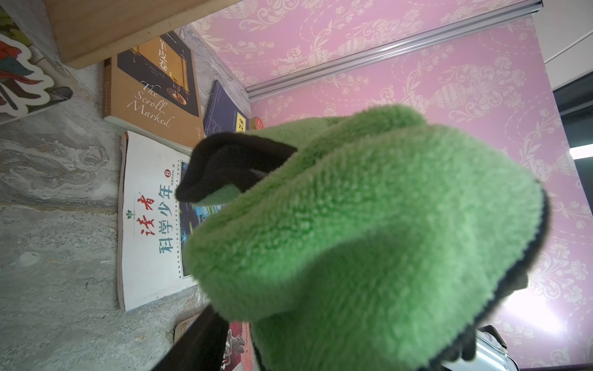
(1) Which way should the camera pan to bring the book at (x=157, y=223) to the middle of the frame: left or right?
Solution: left
(2) Should the camera pan left to bring the book to the centre of the shot?
Solution: yes
